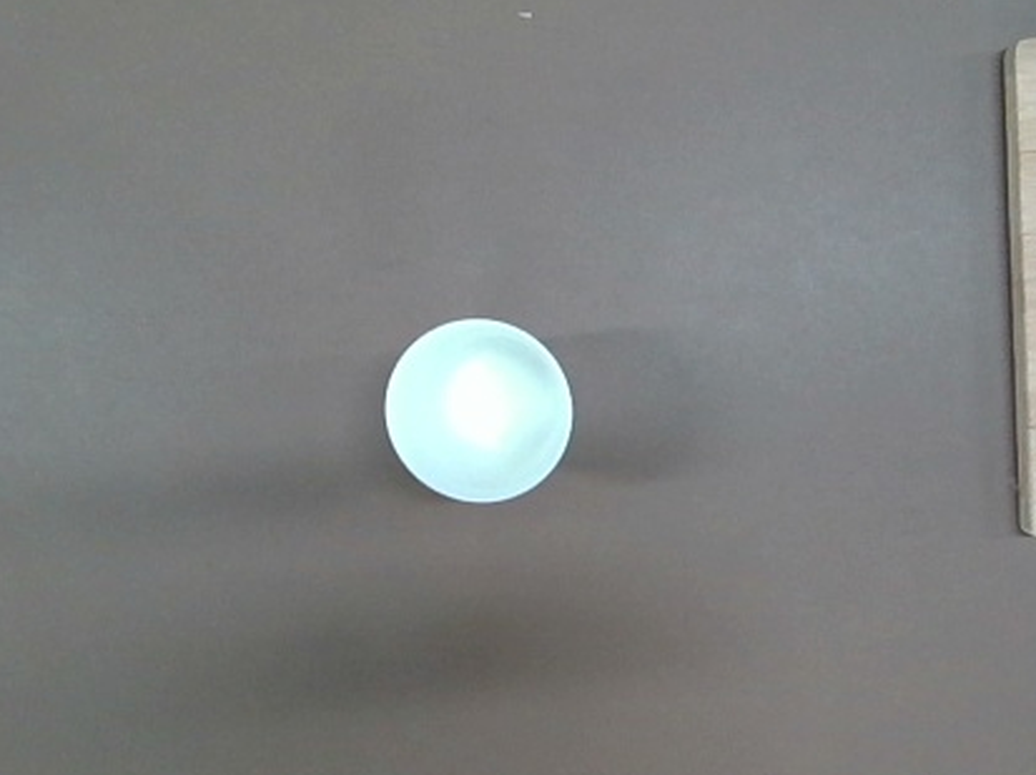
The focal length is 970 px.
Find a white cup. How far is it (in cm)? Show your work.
Location: (475, 400)
Edges: (385, 411), (570, 411)
Size in the image = 570 - 385 = 185 px
True size ≈ 7.6 cm
Distance from the camera = focal length * true size / size in the image = 970 * 7.6 / 185 = 39.8 cm
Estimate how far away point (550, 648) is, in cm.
49.3
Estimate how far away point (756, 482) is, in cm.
48.6
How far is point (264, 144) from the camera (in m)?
0.464
